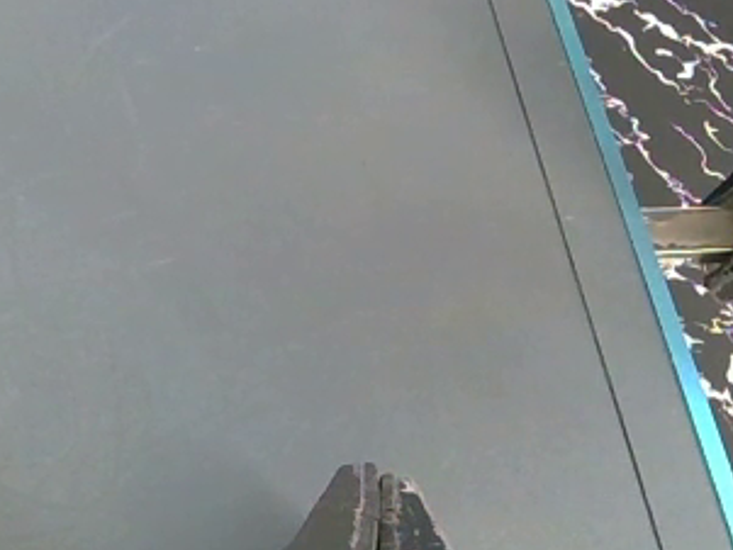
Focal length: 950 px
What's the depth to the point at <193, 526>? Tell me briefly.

In this image, the depth of the point at <193, 526> is roughly 18.3 cm.

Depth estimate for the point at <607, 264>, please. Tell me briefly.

From the lens, the point at <607, 264> is about 22.0 cm away.

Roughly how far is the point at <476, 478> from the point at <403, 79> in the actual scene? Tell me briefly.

The point at <403, 79> lies at a distance from the point at <476, 478> of about 10.5 cm.

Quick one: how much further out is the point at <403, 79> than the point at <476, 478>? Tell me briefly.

In this image, the point at <403, 79> is behind the point at <476, 478> by roughly 5.2 cm.

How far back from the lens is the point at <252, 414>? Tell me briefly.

The estimated depth of the point at <252, 414> from the camera is 19.6 cm.

